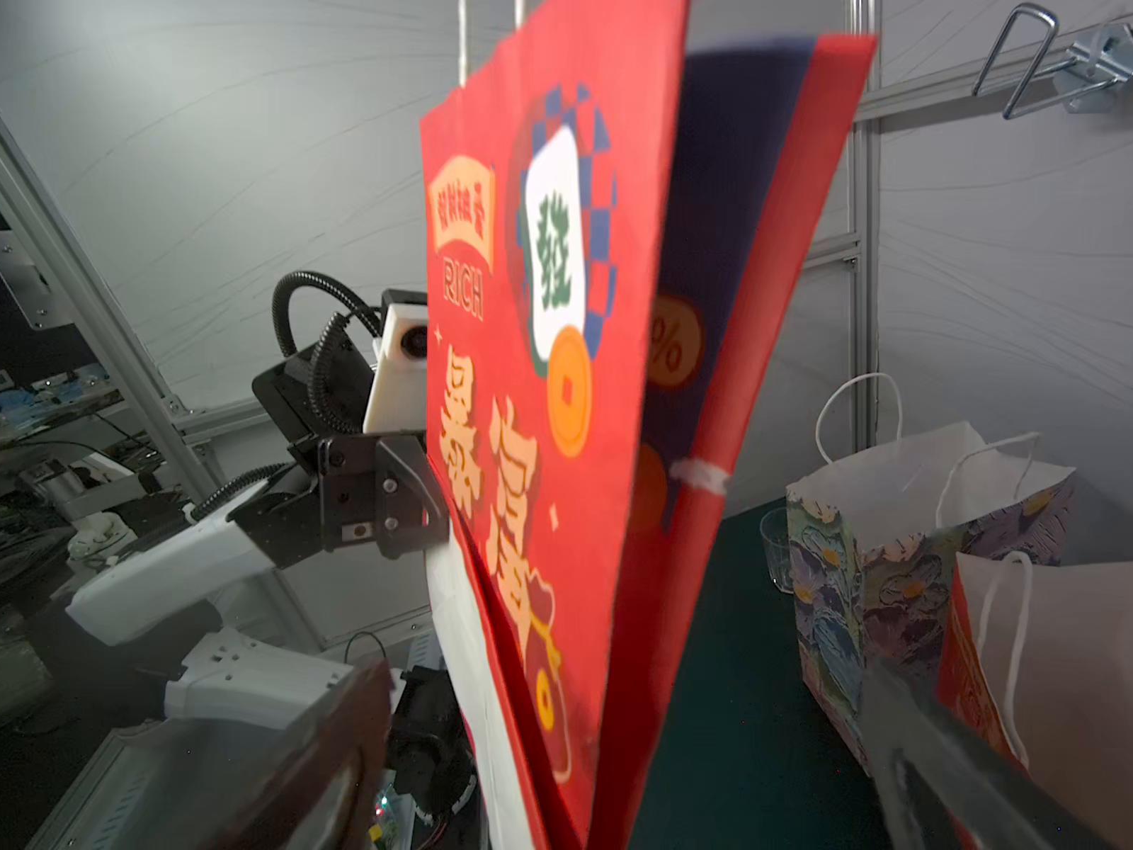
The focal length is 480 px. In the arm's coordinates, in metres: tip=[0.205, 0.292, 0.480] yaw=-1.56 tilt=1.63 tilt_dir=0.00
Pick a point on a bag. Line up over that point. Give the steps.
Bag: pixel (883, 606)
Spot straight below the gripper: (623, 686)
Gap right in the image ≈ 0.183 m
Gap up in the image ≈ 0.247 m
Image right, in the arm's axes = (cos(yaw), sin(yaw)) = (cos(-1.56), sin(-1.56)) = (0.011, -1.000)
Image up, in the arm's axes = (-sin(yaw), cos(yaw)) = (1.000, 0.011)
Move = gap right × image right + gap up × image up = 0.183 × (0.011, -1.000) + 0.247 × (1.000, 0.011) = (0.249, -0.180) m
New position = tip + move = (0.205, 0.292) + (0.249, -0.180) = (0.454, 0.112) m
Distance to move = √(0.249² + (-0.180)²) = 0.307 m
Lined up already (within 0.02 m)? 0.307 ≥ 0.02, so no
